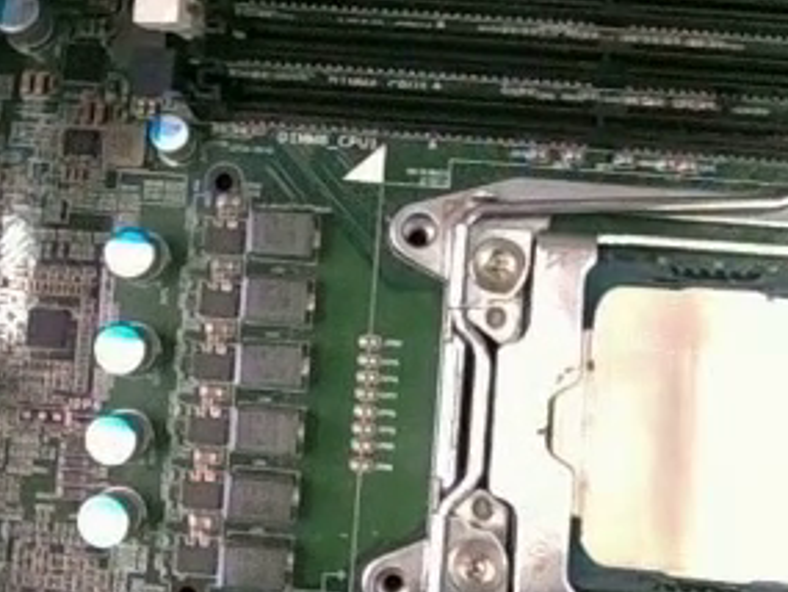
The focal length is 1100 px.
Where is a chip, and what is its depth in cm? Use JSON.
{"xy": [264, 430], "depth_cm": 16.9}
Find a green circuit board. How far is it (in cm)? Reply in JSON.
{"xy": [1, 181], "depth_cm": 18.2}
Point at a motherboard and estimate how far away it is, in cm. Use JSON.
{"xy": [294, 225], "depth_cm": 17.2}
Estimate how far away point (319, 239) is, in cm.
17.7
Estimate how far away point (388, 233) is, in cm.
17.7
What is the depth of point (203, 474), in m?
0.176
